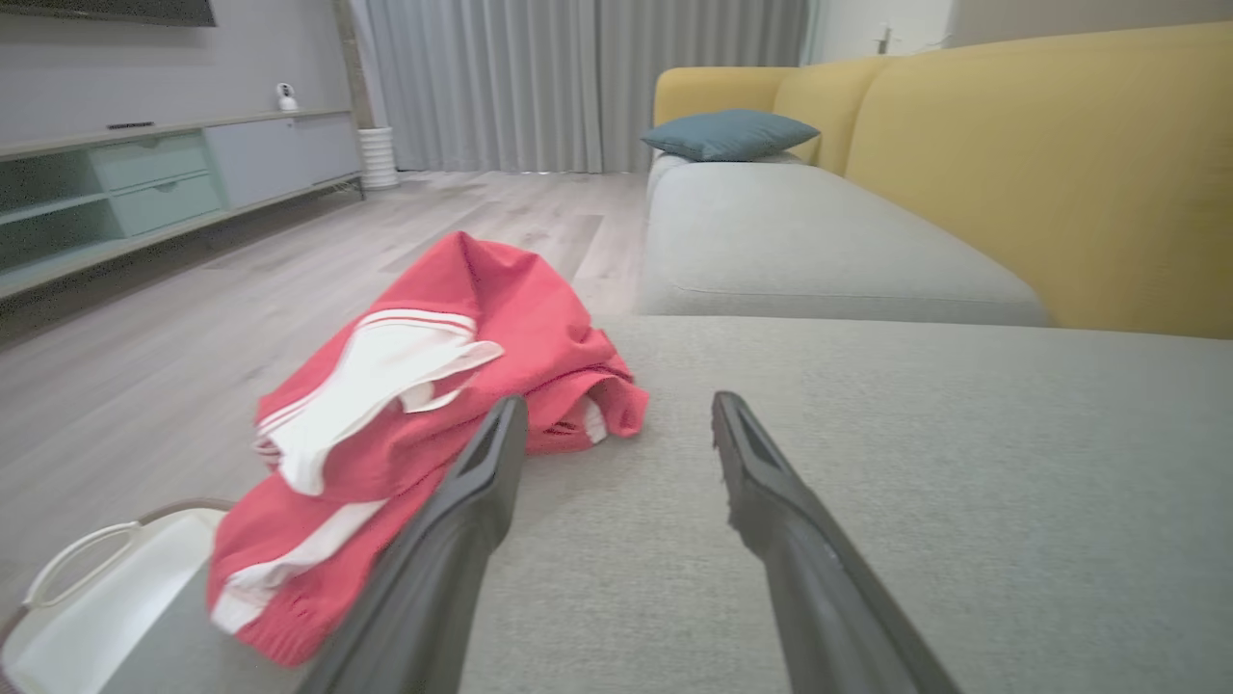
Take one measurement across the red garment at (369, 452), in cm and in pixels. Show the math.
Real span ≈ 23.2 cm
Endpoints: (210, 562), (583, 306)
Span in pixels = √((583 - 210)² + (562 - 306)²) = 452 px
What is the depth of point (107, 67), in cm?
164.0
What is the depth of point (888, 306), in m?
0.627
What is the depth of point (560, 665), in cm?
19.6
